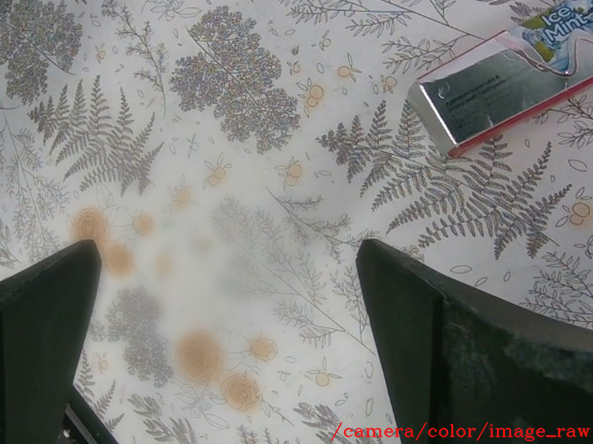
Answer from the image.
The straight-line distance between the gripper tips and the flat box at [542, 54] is 22.2 centimetres.
